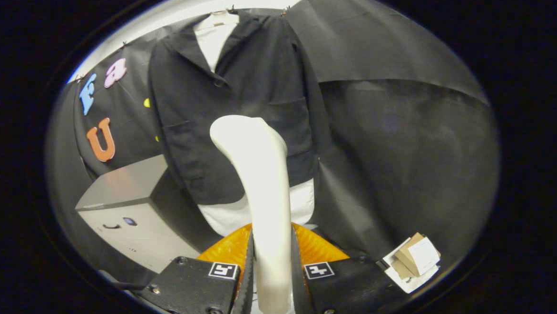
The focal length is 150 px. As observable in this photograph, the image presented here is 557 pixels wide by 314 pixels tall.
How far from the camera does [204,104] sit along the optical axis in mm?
252

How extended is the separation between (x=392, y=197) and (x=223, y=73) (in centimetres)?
71.3

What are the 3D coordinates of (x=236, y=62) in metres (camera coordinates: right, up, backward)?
(-0.079, 0.212, -0.233)

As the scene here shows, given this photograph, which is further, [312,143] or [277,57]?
[312,143]

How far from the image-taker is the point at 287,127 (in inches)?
11.76

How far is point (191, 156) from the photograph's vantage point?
0.914 feet

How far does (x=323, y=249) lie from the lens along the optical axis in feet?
0.280

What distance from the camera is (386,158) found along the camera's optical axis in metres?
0.466

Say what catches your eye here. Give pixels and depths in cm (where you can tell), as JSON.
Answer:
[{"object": "white shirt", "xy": [213, 35]}, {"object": "hanging jacket", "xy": [238, 108], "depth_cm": 27.0}, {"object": "garment steamer", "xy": [259, 180], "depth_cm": 12.3}]

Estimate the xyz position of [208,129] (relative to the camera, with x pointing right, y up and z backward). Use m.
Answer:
(-0.134, 0.063, -0.270)

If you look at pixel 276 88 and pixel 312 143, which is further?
pixel 312 143

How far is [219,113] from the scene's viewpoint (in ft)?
0.871

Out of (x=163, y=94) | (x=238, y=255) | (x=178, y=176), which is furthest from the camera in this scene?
(x=178, y=176)

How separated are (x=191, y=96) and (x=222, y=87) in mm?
65

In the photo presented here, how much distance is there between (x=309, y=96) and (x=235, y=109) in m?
0.155

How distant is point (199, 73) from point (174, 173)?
0.836 ft

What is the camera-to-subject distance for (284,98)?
28.1 centimetres

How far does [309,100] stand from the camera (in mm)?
300
